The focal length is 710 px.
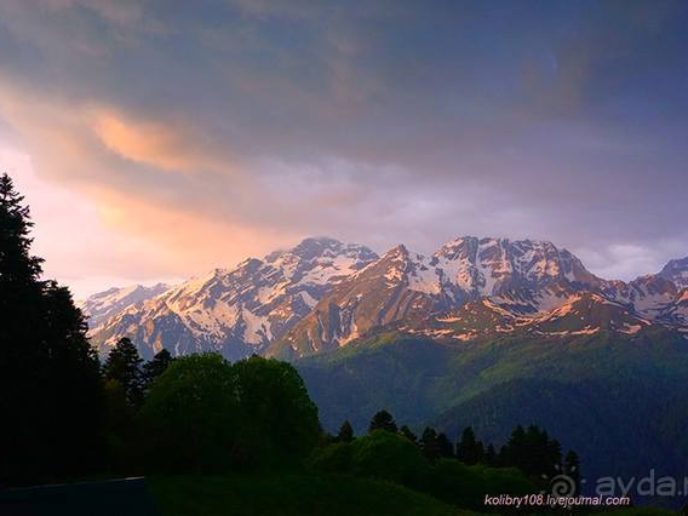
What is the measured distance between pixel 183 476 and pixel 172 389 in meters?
21.1

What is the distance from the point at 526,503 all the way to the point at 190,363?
119 ft

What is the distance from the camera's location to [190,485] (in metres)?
45.4

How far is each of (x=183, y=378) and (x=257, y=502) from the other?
1095 inches

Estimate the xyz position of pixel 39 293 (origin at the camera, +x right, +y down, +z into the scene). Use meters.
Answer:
(-25.72, 3.02, 59.53)

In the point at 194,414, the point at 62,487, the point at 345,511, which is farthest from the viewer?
the point at 194,414

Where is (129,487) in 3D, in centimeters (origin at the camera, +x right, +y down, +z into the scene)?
(-1274, 1360, 4180)

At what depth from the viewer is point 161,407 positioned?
7034 cm

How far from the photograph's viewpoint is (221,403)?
232ft

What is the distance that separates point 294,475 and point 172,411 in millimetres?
18557

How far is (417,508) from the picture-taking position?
179ft

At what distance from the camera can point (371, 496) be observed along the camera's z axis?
179ft

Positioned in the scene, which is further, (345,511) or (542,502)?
(542,502)

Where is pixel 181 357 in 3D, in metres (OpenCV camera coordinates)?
(-17.37, 10.66, 75.29)

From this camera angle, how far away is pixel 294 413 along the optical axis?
7727 cm

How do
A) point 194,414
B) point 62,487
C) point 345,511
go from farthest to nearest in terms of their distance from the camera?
point 194,414 → point 345,511 → point 62,487

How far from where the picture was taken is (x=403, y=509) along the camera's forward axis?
175 ft

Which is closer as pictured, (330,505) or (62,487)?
(62,487)

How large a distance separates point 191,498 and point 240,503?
3.56m

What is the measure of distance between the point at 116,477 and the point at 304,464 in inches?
978

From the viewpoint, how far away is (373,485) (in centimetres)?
5796

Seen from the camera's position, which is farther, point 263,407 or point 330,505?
point 263,407

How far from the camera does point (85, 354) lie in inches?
2644
